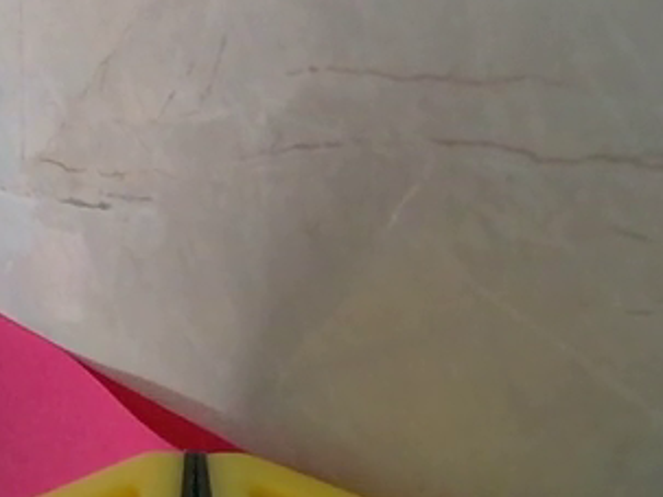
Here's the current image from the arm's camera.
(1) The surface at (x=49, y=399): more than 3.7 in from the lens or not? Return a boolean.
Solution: True
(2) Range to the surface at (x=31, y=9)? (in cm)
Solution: 9 cm
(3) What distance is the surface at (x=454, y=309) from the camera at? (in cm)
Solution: 7 cm
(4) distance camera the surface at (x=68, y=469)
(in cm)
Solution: 13 cm
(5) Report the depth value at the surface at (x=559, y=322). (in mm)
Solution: 67 mm
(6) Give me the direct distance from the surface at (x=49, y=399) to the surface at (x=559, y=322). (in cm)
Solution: 8 cm
